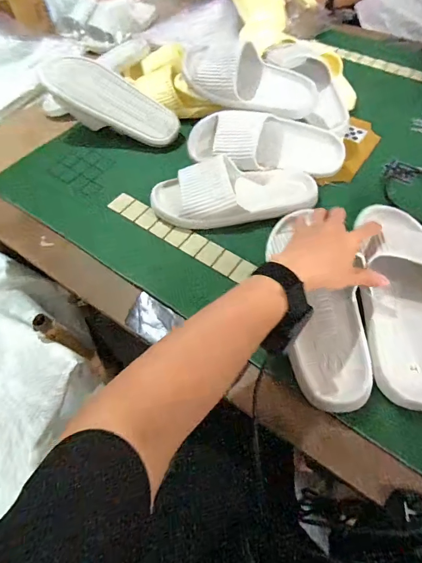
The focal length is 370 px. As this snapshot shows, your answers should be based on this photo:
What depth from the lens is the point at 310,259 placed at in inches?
16.87

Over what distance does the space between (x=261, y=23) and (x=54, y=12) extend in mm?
558

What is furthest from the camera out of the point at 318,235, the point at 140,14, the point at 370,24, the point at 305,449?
the point at 370,24

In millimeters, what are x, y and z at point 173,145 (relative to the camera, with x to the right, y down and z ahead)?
(-69, -255, 676)

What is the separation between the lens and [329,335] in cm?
44.0

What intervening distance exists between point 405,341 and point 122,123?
1.898ft

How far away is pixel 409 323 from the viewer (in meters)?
0.441

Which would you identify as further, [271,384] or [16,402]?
[16,402]

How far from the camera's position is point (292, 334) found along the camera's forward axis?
40.6 cm

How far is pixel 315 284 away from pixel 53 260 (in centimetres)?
39.1

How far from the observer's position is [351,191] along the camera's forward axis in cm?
59.9

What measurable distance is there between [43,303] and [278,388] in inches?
17.81

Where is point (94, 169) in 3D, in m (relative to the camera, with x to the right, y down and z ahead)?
(-0.202, -0.197, 0.642)

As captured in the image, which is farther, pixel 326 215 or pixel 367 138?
pixel 367 138

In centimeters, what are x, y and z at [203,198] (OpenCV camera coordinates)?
(-1.1, -12.8, 55.6)

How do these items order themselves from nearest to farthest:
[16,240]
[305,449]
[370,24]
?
[305,449]
[16,240]
[370,24]

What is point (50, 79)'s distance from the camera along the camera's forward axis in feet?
2.102

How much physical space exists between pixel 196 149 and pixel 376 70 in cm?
49.2

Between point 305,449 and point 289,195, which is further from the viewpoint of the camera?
point 289,195

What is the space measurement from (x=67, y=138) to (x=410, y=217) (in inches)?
23.86

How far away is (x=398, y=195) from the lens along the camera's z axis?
0.584 metres

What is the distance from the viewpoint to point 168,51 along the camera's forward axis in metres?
0.764

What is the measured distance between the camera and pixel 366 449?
0.400 meters
